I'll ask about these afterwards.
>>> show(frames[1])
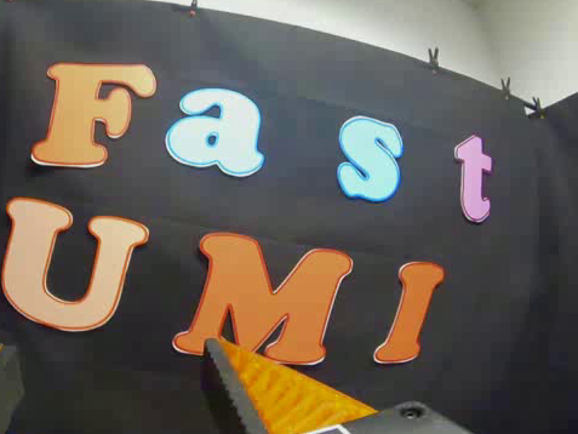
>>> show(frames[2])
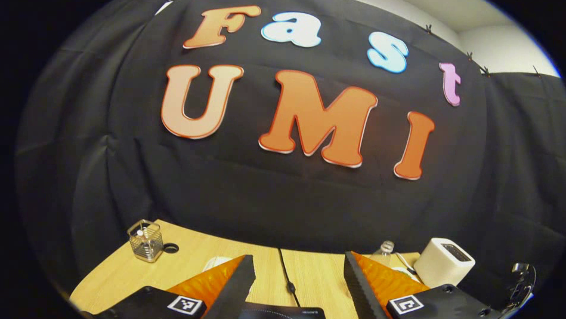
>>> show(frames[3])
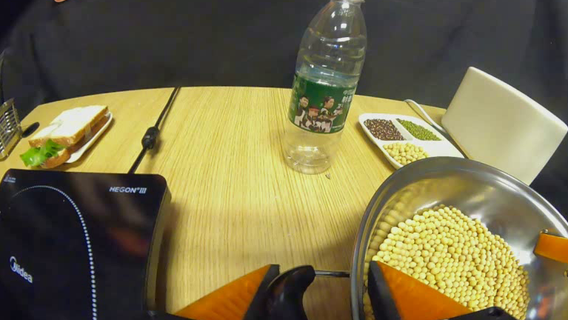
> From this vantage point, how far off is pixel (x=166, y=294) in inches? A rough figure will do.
5
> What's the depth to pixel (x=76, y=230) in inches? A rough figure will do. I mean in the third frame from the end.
29
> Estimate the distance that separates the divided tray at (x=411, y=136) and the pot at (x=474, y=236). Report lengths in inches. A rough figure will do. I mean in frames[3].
8
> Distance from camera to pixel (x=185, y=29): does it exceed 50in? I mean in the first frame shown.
nope
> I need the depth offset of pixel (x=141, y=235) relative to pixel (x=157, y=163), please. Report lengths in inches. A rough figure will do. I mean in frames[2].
-11
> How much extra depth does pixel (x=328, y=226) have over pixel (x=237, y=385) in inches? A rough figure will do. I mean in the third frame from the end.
32
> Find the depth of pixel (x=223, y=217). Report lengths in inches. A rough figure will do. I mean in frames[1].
34
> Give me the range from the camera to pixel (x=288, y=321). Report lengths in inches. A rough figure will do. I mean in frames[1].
34
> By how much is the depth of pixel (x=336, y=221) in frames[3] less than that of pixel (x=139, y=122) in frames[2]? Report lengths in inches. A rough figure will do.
16
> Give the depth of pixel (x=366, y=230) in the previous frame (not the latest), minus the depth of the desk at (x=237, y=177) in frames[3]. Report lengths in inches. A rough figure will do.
16
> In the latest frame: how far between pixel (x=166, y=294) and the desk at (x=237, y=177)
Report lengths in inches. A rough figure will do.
6
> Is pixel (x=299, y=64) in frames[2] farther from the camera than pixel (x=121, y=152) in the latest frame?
yep
